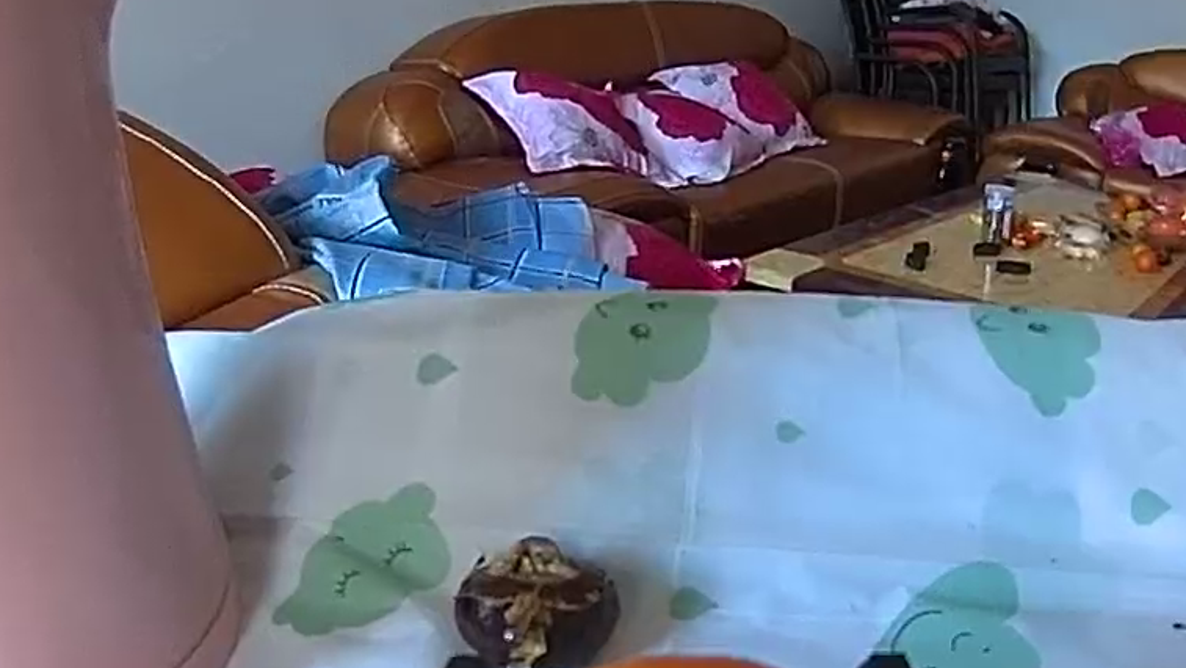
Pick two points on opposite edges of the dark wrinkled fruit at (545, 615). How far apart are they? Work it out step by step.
Physical size ≈ 4.1 cm
Edges: (469, 574), (604, 648)
Size in pixels = sqrt((604 - 469)^2 + (648 - 574)^2) = 154 px
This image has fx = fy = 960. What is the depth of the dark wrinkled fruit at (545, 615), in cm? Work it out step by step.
Distance = focal length * physical size / size in pixels = 960 * 4.1 / 154 = 25.6 cm
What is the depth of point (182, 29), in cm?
203.1
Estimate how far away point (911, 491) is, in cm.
29.1
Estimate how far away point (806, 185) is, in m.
2.586
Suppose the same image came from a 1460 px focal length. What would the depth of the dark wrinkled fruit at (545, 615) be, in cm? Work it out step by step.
Distance = focal length * physical size / size in pixels = 1460 * 4.1 / 154 = 38.9 cm
